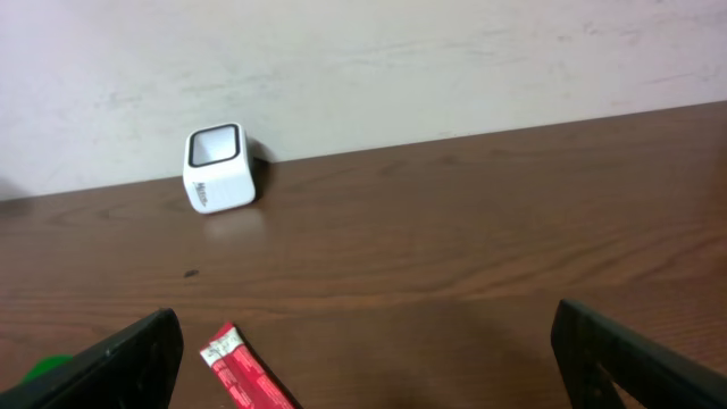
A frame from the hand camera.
Operator: How far should I advance the hand so its fingertips are level with the glare-washed red packet? No need to be exact. Spell it out.
Robot: eleven centimetres
Operator: which direction should the robot hand go, and how much, to face the glare-washed red packet straight on
No need to be exact. Spell it out.
Robot: eight centimetres left and fifteen centimetres down
